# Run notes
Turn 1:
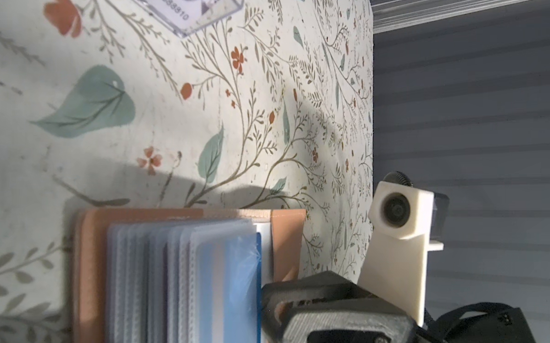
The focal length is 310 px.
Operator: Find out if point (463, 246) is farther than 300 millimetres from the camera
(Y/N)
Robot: Y
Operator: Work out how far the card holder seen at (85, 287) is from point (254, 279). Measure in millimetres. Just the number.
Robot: 71
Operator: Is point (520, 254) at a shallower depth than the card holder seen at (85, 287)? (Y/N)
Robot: N
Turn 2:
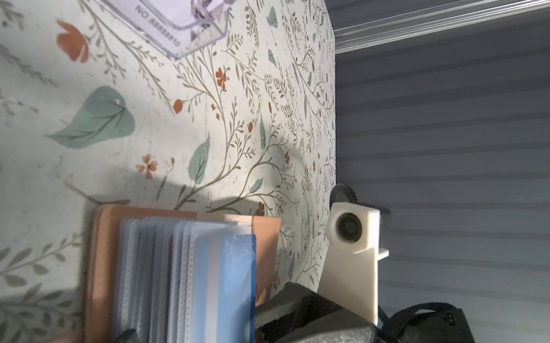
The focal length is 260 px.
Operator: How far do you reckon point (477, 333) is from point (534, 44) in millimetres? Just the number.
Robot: 567
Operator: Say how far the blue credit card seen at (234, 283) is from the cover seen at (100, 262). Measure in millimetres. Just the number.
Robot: 59
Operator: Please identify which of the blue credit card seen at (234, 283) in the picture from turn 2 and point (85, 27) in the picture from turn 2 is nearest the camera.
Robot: point (85, 27) in the picture from turn 2
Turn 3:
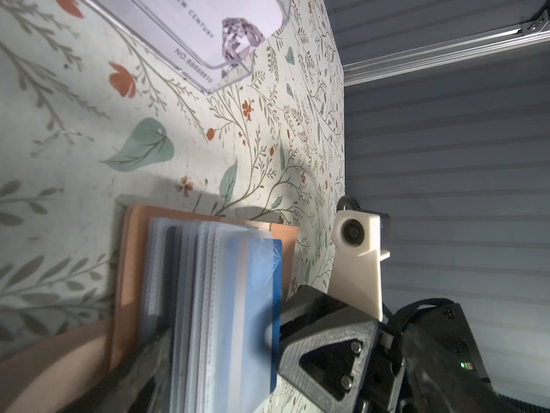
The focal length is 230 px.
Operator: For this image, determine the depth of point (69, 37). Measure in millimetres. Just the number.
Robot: 84
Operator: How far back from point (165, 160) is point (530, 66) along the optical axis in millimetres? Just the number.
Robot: 384
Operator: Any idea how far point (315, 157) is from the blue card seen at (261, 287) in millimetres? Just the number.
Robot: 264
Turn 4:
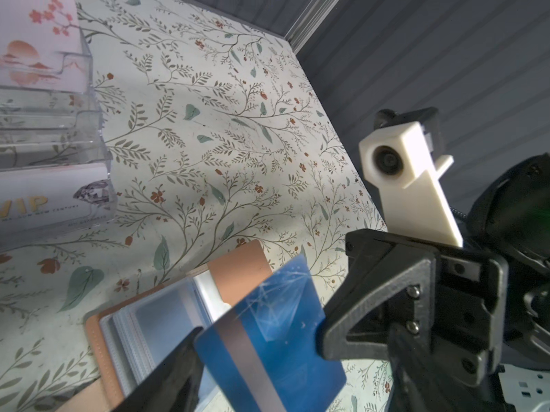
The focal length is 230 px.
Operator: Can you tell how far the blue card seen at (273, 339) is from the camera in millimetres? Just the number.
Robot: 102
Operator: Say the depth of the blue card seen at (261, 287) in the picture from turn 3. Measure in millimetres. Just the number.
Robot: 129
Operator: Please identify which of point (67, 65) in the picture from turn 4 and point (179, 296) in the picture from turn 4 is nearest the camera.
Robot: point (67, 65) in the picture from turn 4
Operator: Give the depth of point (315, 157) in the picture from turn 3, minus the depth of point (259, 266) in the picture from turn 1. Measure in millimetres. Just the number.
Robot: 205
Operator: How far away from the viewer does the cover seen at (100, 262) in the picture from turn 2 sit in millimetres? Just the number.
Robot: 91
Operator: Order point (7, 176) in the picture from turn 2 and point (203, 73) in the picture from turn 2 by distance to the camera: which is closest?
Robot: point (7, 176) in the picture from turn 2
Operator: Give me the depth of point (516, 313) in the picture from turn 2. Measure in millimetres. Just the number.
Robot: 514
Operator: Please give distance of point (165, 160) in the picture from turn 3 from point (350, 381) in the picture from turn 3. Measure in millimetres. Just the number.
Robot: 168
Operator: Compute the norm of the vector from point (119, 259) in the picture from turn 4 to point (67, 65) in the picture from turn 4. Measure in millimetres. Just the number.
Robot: 144
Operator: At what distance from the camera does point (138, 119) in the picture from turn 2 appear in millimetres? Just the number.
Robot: 119
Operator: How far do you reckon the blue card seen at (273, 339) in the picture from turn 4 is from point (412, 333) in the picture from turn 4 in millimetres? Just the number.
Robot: 91
